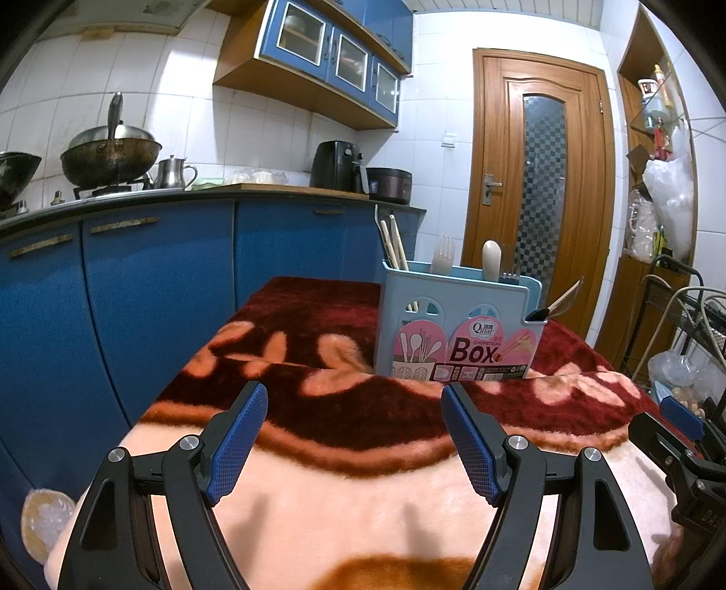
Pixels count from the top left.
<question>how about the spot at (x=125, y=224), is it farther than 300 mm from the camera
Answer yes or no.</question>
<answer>yes</answer>
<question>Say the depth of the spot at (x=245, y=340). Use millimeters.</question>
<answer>It's about 321 mm away.</answer>
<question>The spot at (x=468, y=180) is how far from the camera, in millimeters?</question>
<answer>Approximately 1397 mm.</answer>
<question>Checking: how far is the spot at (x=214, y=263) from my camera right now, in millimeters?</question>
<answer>I'd say 610 mm.</answer>
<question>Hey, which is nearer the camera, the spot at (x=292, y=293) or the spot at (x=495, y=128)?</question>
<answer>The closer one is the spot at (x=292, y=293).</answer>
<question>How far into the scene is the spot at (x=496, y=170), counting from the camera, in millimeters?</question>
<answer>Somewhere near 1290 mm.</answer>
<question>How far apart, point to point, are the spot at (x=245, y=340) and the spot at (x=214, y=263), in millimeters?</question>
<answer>About 386 mm.</answer>
